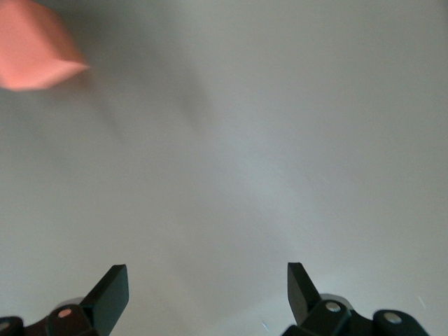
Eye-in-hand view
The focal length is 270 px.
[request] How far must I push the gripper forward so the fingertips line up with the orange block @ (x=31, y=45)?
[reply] 9.9 centimetres
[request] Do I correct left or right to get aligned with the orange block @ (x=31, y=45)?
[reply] left
